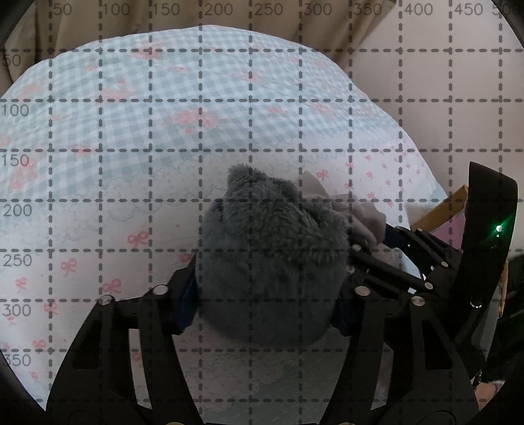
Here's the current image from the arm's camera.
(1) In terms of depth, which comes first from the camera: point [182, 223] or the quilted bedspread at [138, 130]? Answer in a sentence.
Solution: Point [182, 223] is closer.
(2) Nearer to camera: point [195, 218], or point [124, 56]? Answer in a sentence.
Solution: Point [195, 218] is closer to the camera.
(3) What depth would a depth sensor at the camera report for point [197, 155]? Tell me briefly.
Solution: 160 mm from the camera.
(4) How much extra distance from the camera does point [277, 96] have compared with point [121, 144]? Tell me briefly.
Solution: About 128 mm.
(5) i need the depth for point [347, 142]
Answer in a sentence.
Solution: It's roughly 269 mm from the lens.
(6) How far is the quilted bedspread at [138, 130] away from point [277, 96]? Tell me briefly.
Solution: Roughly 200 mm.
